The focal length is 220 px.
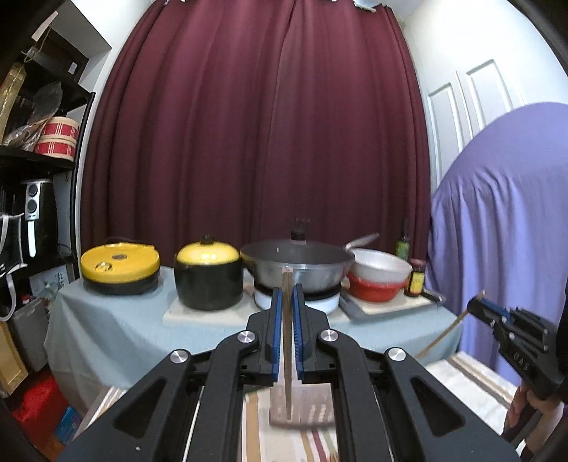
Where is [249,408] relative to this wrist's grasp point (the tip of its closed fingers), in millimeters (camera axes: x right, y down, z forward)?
(-77, 322, 222)

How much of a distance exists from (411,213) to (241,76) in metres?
1.03

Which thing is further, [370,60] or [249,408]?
[370,60]

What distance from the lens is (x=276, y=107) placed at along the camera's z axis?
846 mm

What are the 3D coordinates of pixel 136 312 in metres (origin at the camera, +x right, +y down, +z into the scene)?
(-0.406, 0.198, 0.462)

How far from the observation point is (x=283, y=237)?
38.24 inches

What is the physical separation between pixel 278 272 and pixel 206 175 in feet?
2.04

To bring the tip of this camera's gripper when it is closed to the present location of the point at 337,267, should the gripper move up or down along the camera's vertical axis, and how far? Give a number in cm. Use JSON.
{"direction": "down", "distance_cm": 3.3}

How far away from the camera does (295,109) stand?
2.842 ft

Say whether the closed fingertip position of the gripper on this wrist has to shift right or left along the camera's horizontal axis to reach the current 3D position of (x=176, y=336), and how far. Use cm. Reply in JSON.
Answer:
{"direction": "left", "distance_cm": 27.2}

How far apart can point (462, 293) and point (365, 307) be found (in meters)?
0.44

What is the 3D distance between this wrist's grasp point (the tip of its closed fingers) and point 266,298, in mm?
452

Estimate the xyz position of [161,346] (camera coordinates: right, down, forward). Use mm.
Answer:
(-303, 259, 416)

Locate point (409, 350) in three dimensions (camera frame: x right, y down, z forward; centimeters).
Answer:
(36.0, 32.3, 50.2)

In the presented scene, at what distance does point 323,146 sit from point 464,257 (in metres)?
0.79

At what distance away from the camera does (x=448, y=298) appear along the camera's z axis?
0.72 m

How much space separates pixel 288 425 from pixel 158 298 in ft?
1.69

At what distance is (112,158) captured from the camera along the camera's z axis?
2.462 feet

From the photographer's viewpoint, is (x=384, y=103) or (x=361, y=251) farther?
(x=384, y=103)

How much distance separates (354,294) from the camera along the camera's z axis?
68.3 centimetres

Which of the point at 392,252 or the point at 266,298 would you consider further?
the point at 392,252

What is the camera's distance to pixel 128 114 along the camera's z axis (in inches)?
28.80

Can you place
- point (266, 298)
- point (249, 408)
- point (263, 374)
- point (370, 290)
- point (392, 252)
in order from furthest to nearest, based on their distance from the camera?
1. point (392, 252)
2. point (370, 290)
3. point (266, 298)
4. point (249, 408)
5. point (263, 374)

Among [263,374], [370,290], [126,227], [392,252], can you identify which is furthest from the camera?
[392,252]

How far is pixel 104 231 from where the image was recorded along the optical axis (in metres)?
0.79

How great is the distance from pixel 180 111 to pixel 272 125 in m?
0.46

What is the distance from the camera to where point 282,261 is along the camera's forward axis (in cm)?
51.3
